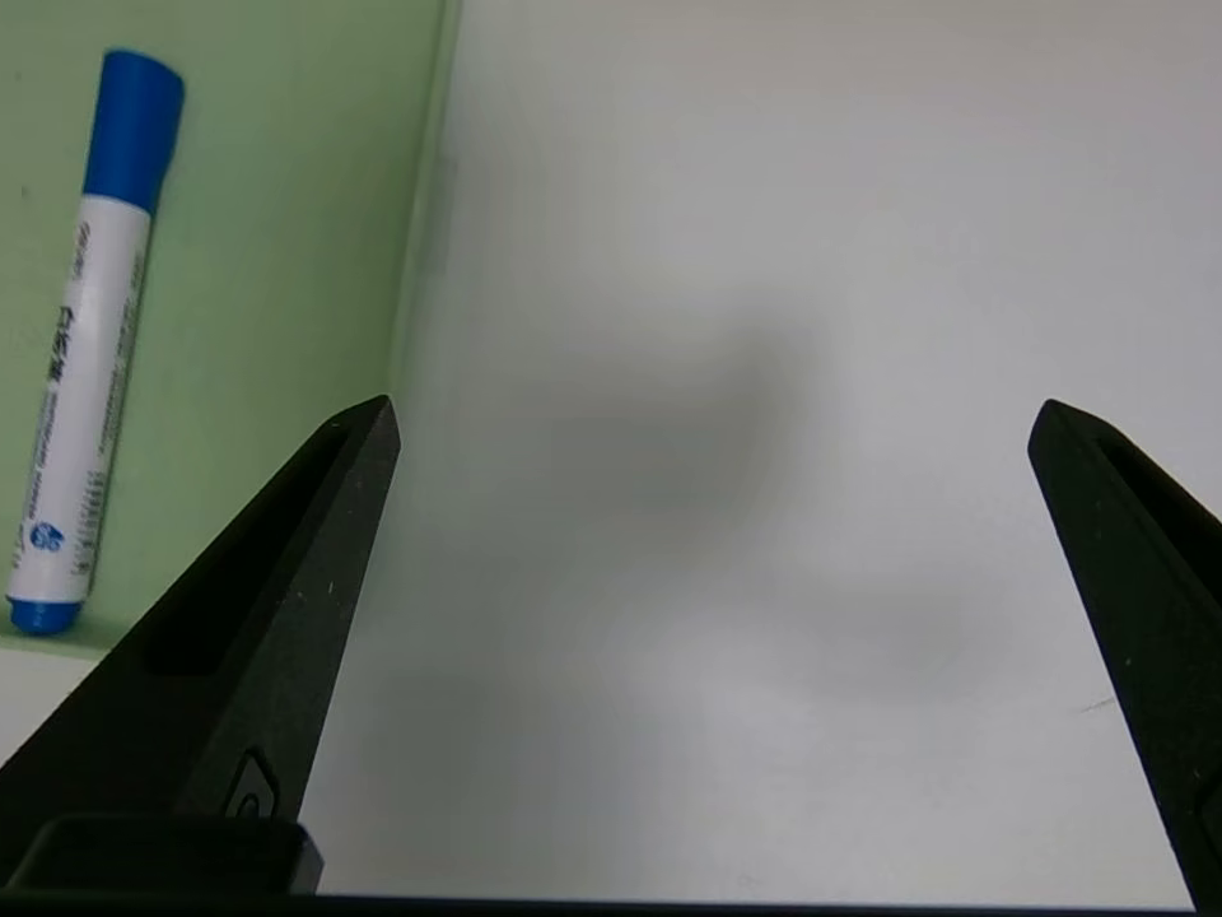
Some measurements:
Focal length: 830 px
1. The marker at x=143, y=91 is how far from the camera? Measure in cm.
21
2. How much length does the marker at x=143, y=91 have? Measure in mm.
147
